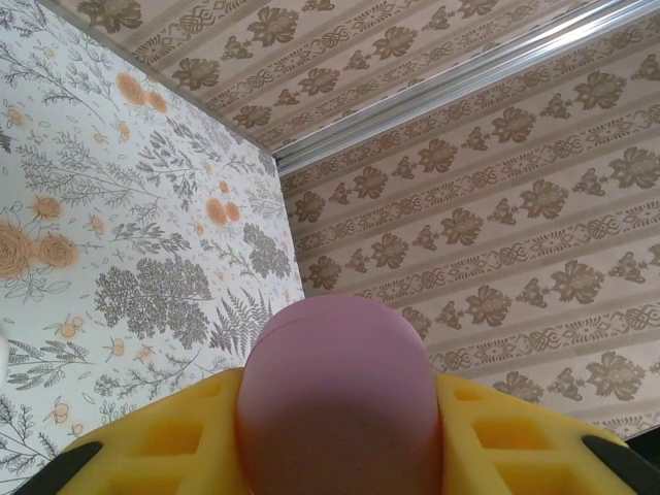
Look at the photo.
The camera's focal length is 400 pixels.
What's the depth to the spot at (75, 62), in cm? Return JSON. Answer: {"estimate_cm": 41.8}
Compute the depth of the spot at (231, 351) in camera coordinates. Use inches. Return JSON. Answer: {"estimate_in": 19.6}
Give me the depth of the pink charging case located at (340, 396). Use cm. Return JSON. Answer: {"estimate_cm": 6.6}
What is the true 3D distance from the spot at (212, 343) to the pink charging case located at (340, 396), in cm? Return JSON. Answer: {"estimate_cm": 43.8}
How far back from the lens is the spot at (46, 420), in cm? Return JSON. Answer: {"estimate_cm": 28.8}
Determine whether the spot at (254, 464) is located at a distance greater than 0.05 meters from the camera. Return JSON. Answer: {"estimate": true}
